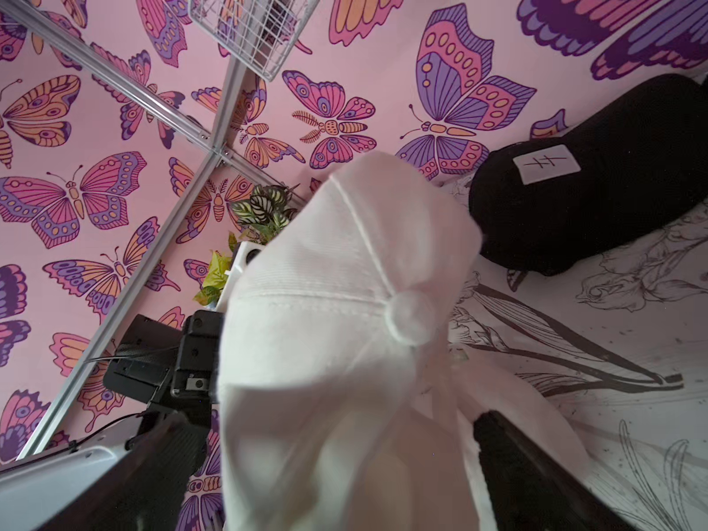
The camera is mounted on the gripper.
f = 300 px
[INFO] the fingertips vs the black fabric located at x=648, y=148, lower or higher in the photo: lower
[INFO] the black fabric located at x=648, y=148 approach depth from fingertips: 0.219 m
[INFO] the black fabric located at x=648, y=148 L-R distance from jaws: right: 0.280 m
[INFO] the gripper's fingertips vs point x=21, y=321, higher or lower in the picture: lower
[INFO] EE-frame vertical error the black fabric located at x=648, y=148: up: 0.053 m
